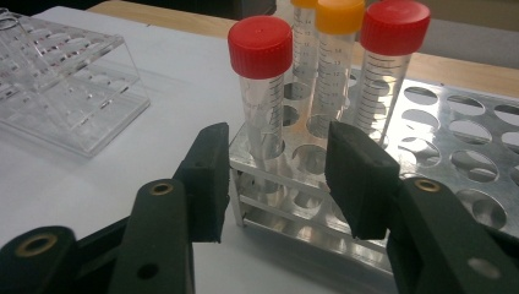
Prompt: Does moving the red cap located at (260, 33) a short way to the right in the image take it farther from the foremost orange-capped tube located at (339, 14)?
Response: No

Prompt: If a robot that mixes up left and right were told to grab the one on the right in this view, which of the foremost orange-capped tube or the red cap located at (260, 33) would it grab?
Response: The red cap

